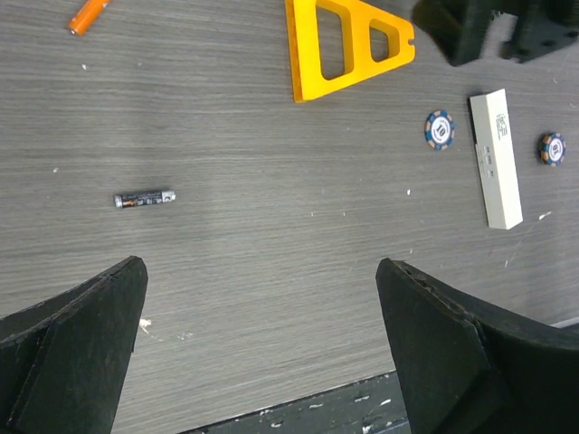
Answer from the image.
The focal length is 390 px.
Are the gripper and the yellow triangle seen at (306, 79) aligned to within 1 inch? nope
Are the gripper and the battery seen at (149, 198) aligned to within 2 inches? nope
Are the gripper and the small orange stick aligned to within 2 inches? nope
From the tips of the fingers, how far forward along the approach axis is the small orange stick? Report lengths in inches. 7 inches
Forward distance along the gripper's pointing direction, fingertips to the white block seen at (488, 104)? Report lengths in inches. 10 inches
How far does the arm still need to advance before the fingertips are even with the yellow triangle? Report lengths in inches. 8 inches
Do I correct left or right to get aligned with the white block? right
